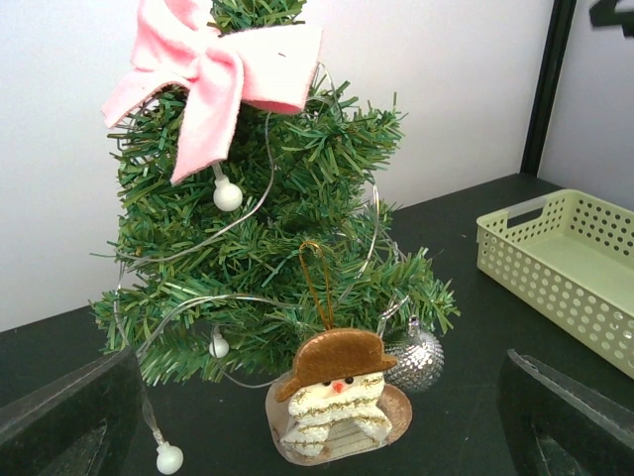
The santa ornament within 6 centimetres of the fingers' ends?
no
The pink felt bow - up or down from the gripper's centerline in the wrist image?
up
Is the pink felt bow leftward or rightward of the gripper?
left
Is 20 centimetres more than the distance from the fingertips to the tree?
yes
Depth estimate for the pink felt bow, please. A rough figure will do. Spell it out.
sixteen centimetres
